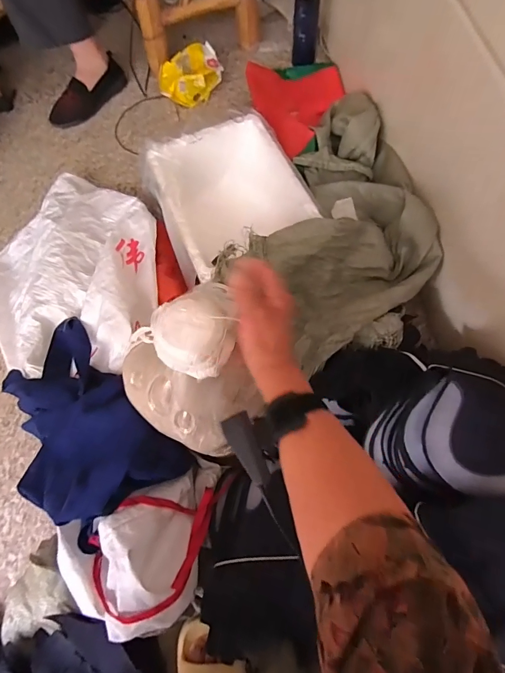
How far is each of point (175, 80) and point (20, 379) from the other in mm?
854

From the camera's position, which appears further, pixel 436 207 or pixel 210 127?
pixel 210 127

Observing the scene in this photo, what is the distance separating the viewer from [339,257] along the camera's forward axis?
0.740 meters

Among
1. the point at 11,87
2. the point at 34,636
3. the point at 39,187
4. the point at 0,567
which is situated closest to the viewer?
the point at 34,636

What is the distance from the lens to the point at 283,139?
0.879 m

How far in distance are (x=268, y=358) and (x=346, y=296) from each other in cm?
42.4

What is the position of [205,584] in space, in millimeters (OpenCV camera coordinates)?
(-66, 347, 532)

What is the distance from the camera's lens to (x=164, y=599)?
18.65 inches

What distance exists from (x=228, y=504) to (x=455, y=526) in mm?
310

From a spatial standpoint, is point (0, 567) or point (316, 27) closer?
point (0, 567)

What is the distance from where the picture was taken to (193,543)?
0.529 metres

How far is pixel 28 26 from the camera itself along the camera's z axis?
0.834 metres

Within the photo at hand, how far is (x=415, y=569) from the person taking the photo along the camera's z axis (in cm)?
22.0

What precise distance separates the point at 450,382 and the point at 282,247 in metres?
0.350

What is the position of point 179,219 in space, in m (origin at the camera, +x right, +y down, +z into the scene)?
(-0.135, -0.216, 0.705)

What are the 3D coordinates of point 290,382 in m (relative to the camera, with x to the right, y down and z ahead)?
(0.037, 0.044, 0.369)

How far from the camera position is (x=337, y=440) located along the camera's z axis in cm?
31.4

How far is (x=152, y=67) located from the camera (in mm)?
1032

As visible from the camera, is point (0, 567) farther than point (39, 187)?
No

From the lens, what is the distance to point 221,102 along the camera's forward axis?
1.044 meters

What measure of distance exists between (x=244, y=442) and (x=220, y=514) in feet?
0.884

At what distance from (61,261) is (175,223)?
250 mm

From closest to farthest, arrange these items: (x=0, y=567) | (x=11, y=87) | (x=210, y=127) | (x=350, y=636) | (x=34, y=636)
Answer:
(x=350, y=636), (x=34, y=636), (x=0, y=567), (x=210, y=127), (x=11, y=87)
